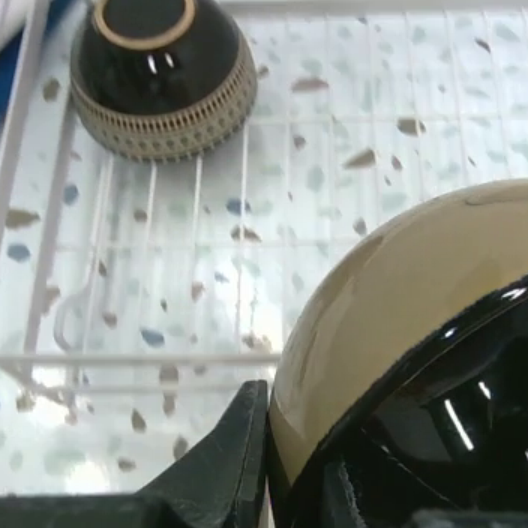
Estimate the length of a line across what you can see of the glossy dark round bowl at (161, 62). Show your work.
Actual size ≈ 10.3 cm
Edges: (71, 66), (254, 66)
Apparent size = 254 − 71 = 183 px
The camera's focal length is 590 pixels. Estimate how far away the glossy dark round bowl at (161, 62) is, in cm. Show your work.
Depth = focal length × actual size / apparent size = 590 × 10.3 / 183 = 33.2 cm
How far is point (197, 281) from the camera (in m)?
0.372
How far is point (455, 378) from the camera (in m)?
0.168
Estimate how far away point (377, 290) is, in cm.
9.6
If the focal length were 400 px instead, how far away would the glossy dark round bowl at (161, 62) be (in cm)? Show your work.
Depth = focal length × actual size / apparent size = 400 × 10.3 / 183 = 22.5 cm
